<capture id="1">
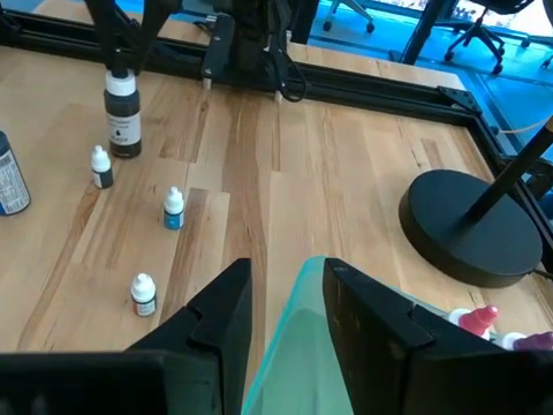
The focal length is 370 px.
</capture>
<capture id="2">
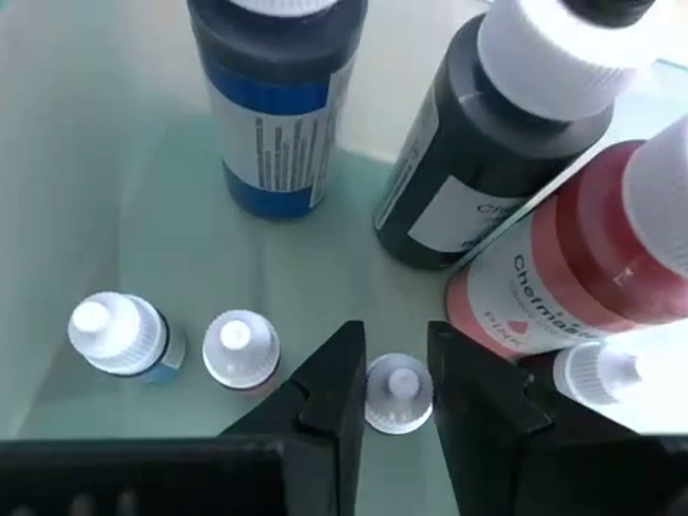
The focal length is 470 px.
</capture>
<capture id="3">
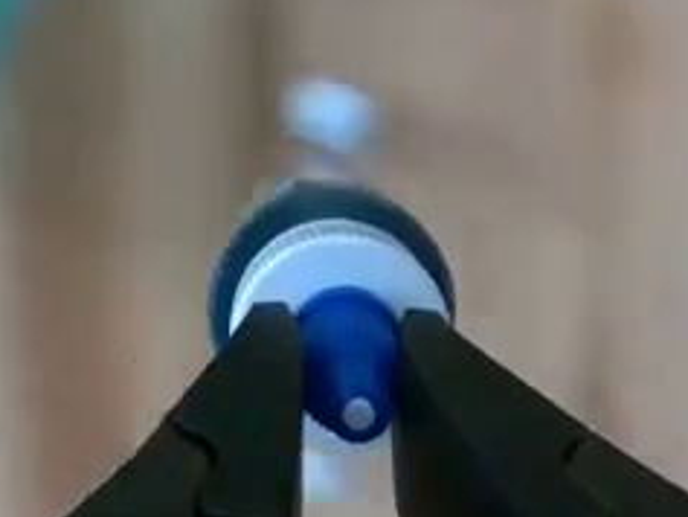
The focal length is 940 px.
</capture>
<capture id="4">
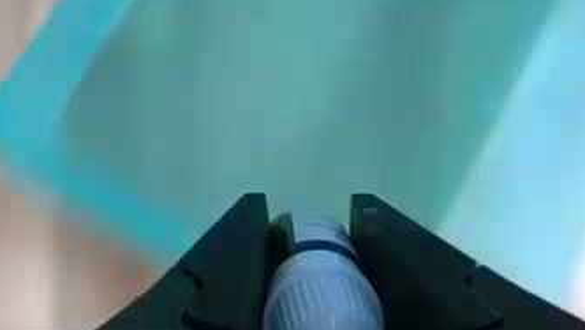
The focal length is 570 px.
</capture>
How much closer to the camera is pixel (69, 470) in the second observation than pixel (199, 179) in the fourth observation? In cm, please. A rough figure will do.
20
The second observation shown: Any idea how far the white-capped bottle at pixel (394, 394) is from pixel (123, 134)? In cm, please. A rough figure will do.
13
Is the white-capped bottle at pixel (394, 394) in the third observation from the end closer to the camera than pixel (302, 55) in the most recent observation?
yes
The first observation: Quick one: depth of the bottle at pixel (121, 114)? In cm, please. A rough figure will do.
38
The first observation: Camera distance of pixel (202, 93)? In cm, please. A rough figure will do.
53
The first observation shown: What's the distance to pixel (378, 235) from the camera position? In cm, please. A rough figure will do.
42
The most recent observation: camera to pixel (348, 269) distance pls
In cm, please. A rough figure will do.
9
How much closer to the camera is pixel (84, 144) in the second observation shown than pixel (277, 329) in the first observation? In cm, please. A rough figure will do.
16
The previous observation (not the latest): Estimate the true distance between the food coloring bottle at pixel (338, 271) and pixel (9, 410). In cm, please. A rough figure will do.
21
